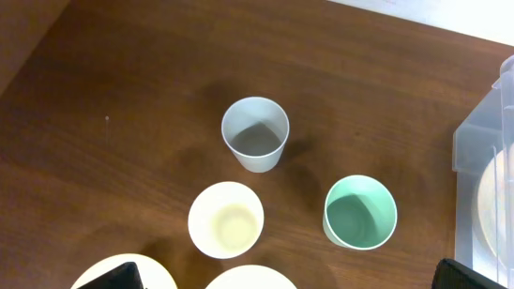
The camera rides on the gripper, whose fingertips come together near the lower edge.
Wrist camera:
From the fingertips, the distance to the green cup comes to 30.7 centimetres.
